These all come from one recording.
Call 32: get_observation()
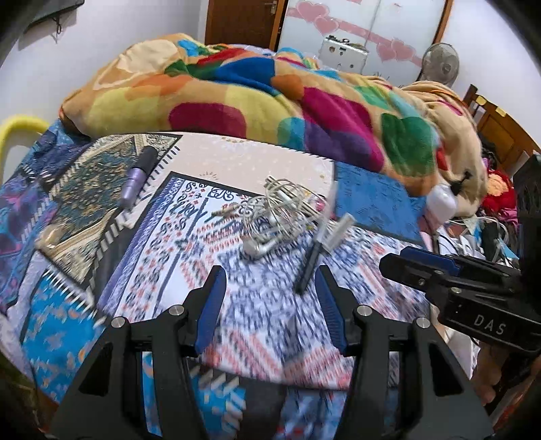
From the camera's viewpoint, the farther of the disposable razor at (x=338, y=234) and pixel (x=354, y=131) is pixel (x=354, y=131).
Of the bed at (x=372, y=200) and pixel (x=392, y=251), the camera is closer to pixel (x=392, y=251).
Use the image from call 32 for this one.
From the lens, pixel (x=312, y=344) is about 14 cm away.
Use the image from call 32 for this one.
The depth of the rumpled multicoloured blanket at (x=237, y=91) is 31 cm.
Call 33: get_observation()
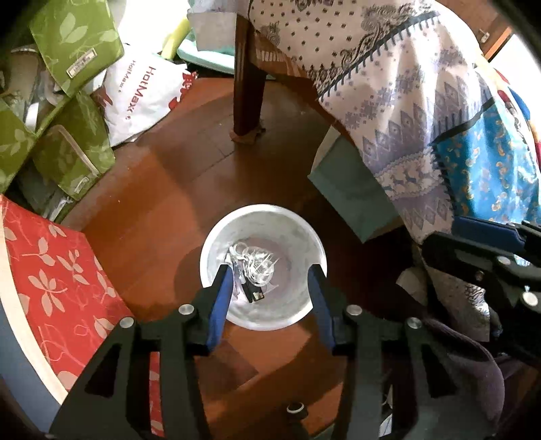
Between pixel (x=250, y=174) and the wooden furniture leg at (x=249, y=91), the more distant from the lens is pixel (x=250, y=174).
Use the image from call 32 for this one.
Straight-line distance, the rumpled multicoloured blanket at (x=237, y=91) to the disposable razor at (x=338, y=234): 29 cm.
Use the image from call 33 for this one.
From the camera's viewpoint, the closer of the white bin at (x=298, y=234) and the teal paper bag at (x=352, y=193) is the white bin.
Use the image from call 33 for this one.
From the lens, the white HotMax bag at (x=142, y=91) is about 42 cm away.
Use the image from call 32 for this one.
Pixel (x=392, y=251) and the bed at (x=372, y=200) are 8 cm apart.
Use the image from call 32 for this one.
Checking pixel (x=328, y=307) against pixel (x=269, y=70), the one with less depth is pixel (x=328, y=307).
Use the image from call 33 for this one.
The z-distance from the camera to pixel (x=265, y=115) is 61 cm.
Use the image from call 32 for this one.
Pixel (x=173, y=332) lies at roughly 6 cm from the camera.
